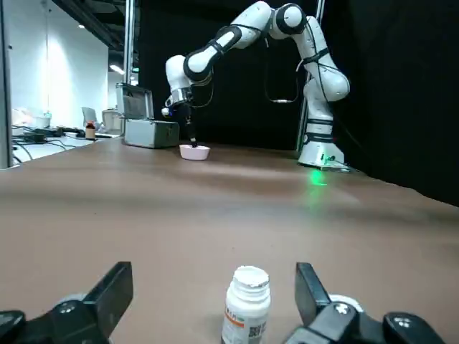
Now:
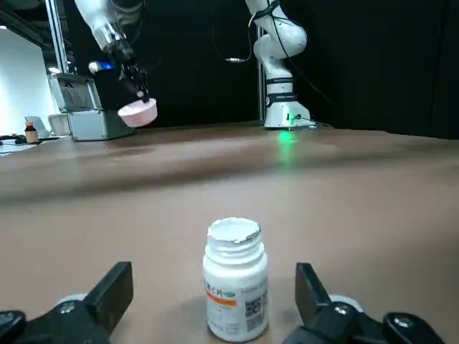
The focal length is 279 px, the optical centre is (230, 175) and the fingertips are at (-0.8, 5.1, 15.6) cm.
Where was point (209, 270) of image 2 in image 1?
[230, 300]
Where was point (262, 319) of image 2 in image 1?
[259, 341]
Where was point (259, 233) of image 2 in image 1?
[267, 283]
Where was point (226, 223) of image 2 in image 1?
[247, 270]
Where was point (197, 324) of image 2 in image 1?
[214, 334]
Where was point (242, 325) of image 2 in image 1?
[245, 341]
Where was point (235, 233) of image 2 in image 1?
[252, 280]
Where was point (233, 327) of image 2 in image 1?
[239, 341]
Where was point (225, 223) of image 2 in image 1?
[246, 270]
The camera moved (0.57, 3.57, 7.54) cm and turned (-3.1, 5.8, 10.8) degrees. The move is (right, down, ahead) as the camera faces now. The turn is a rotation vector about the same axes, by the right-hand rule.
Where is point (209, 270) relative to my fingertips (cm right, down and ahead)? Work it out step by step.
In image 1: (230, 300)
Lens distortion: small, but the point shifts too little to triangulate reliably
Estimated depth ≈ 13.5 cm
Right of the camera = (x − centre x) × depth ÷ focal length = (209 − 230) × 13.5 ÷ 279 = -1.0 cm
Down from the camera = (y − centre y) × depth ÷ focal length = (270 − 175) × 13.5 ÷ 279 = 4.6 cm
Offset = (right, down, depth) − fingertips = (-1.0, 4.6, 13.5) − (-0.8, 5.1, 15.6) = (-0.2, -0.5, -2.1) cm
Between the fingers? yes
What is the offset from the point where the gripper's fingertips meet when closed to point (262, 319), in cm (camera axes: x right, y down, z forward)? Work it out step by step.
In image 1: (259, 341)
Lens distortion: small
Corrected for the turn = (259, 341) rotated by (3.1, -5.8, -10.8) degrees = (258, 314)
Disparity in y = 314 − 319 = -5 px, too small to triangulate
Estimated depth ≈ 14.1 cm
Right of the camera = (x − centre x) × depth ÷ focal length = (262 − 230) × 14.1 ÷ 279 = 1.6 cm
Down from the camera = (y − centre y) × depth ÷ focal length = (319 − 175) × 14.1 ÷ 279 = 7.3 cm
Offset = (right, down, depth) − fingertips = (1.6, 7.3, 14.1) − (-0.8, 5.1, 15.6) = (2.4, 2.2, -1.5) cm
Between the fingers? no
